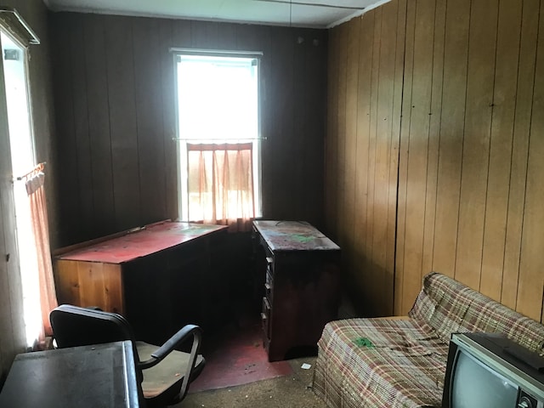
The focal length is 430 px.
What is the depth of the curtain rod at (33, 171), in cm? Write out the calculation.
Edge pixels: (15, 177), (44, 167)
Real size ≈ 17.0 cm
Apparent size = sqrt((44 - 15)^2 + (177 - 167)^2) = 31 px
Distance = focal length * real size / apparent size = 430 * 17.0 / 31 = 235.8 cm
